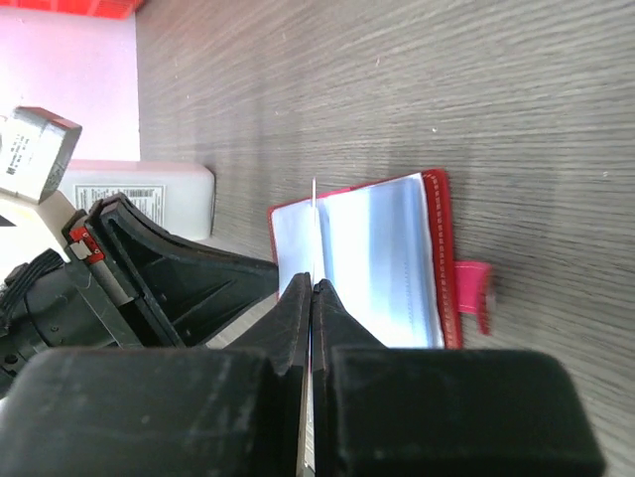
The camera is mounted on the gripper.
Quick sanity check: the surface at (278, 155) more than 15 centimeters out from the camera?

Yes.

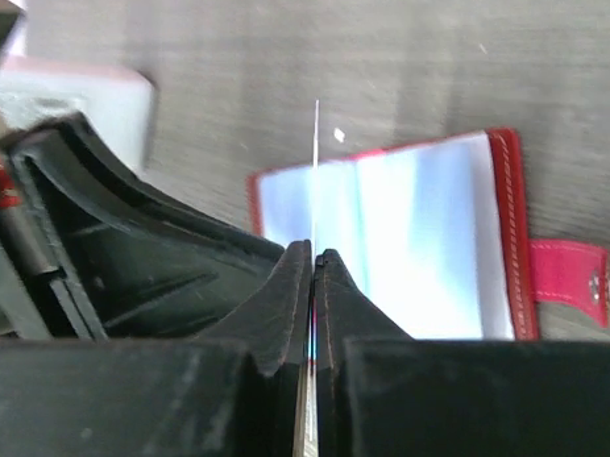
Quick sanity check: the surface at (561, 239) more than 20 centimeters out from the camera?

No.

